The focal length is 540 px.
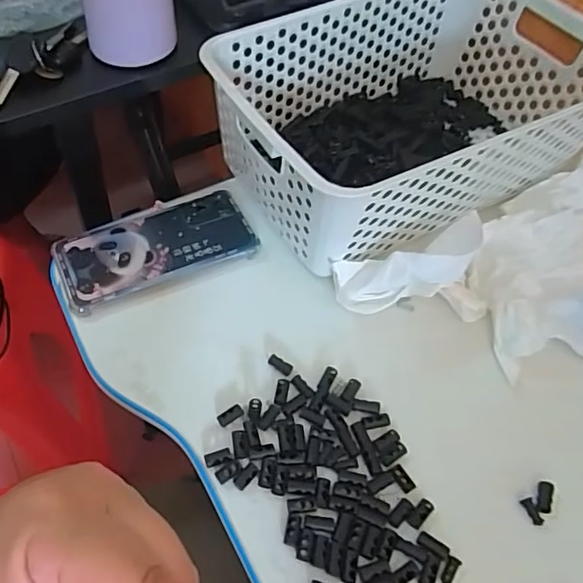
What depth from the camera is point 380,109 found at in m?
0.586

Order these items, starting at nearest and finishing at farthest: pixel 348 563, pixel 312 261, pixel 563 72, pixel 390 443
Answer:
pixel 348 563, pixel 390 443, pixel 312 261, pixel 563 72

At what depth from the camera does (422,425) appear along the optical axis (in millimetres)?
395

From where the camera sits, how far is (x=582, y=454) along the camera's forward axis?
0.400m

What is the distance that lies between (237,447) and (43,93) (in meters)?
0.320

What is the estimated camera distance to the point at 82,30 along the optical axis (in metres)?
0.471

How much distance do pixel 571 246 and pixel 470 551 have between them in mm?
270

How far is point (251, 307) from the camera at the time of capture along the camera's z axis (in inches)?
17.27

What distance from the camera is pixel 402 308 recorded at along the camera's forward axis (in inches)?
17.94

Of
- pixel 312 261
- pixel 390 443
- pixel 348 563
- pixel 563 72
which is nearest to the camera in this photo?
pixel 348 563

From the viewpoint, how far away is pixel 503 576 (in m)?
0.346

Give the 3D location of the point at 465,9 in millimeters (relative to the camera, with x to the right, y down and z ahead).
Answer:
(167, -283, 592)

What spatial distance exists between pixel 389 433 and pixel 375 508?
5.3 cm

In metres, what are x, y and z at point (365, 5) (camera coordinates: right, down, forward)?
(0.063, -0.265, 0.529)

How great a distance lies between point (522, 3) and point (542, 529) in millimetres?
468

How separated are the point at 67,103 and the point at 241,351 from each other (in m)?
0.248

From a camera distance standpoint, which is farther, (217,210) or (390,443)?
(217,210)

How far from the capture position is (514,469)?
388mm

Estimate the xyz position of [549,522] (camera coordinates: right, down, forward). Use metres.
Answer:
(0.158, 0.147, 0.369)

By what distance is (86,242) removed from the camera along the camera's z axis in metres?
0.442

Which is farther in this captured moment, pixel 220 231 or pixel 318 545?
pixel 220 231

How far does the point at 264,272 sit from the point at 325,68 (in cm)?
22.8

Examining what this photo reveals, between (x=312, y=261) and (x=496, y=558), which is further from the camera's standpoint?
(x=312, y=261)
